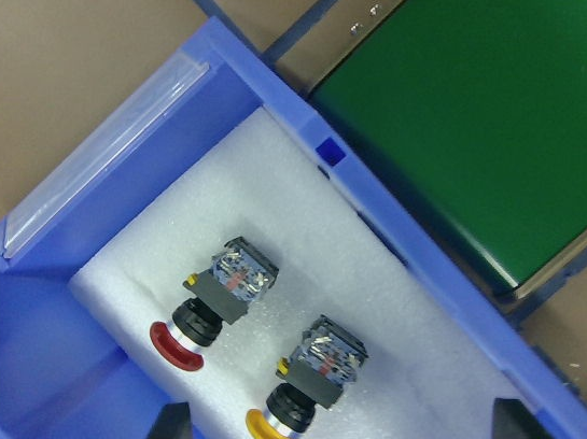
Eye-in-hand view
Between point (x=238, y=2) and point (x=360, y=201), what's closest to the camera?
Point (x=360, y=201).
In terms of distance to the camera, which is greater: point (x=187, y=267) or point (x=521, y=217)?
Point (x=187, y=267).
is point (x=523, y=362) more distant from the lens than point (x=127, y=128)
No.
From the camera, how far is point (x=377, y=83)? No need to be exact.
262 mm.
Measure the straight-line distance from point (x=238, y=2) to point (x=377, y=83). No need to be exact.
130 mm.
